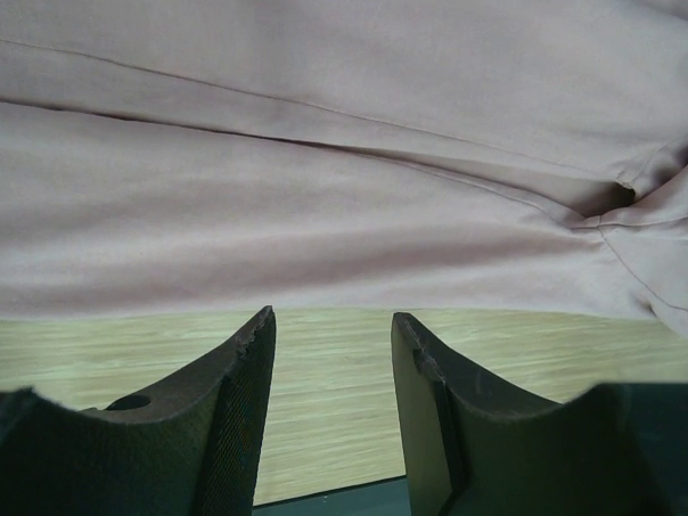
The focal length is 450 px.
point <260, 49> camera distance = 18.0 cm
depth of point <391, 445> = 37.5 cm
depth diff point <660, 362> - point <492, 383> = 36.4 cm
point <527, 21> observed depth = 20.7 cm
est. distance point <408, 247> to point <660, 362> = 36.1 cm
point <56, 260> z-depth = 20.1 cm
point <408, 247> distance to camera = 25.5 cm
